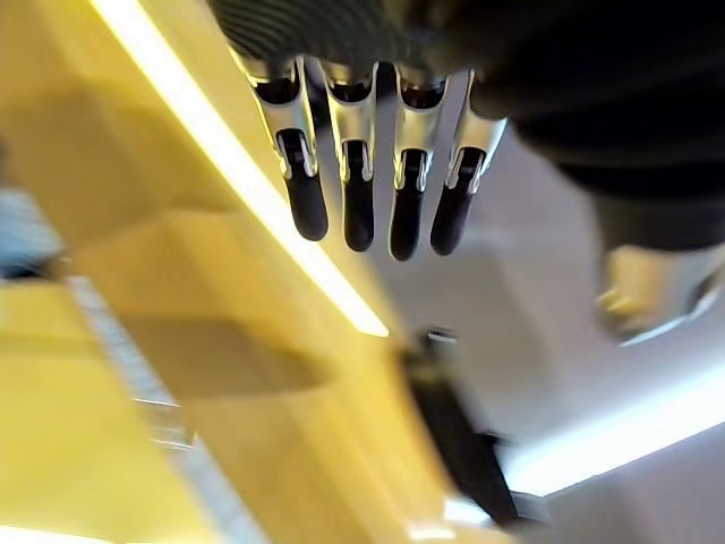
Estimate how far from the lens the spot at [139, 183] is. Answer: Roughly 14.7 cm.
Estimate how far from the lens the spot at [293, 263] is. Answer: Roughly 14.7 cm.
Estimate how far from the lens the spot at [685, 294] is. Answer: Roughly 7.5 cm.
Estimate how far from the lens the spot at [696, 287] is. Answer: Roughly 7.2 cm.
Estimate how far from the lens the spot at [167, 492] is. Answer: Roughly 23.0 cm.
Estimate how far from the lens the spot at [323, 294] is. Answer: Roughly 15.1 cm.
